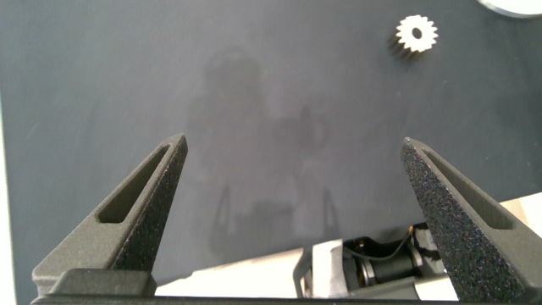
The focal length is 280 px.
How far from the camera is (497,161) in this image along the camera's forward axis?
1.007ft

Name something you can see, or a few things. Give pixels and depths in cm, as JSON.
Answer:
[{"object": "loose gear", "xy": [416, 34], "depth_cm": 30.5}]

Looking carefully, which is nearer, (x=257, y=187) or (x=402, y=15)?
(x=257, y=187)

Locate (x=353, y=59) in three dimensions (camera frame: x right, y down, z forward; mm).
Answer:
(96, -107, 318)

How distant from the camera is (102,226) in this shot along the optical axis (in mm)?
74

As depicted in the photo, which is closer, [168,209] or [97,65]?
[168,209]

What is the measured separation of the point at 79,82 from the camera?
0.306 metres

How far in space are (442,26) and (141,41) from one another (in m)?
0.355

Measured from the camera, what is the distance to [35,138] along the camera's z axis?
0.297m

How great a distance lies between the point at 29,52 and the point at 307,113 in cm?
32.3

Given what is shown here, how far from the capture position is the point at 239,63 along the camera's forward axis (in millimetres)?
314

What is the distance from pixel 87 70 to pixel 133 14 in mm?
83

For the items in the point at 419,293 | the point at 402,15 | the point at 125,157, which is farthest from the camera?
the point at 402,15

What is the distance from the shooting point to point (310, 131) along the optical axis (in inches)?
12.06

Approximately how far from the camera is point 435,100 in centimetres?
31.4

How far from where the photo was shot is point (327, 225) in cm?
29.4

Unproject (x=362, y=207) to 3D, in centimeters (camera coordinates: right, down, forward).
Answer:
(9.9, 6.1, 29.7)

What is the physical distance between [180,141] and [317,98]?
0.222m
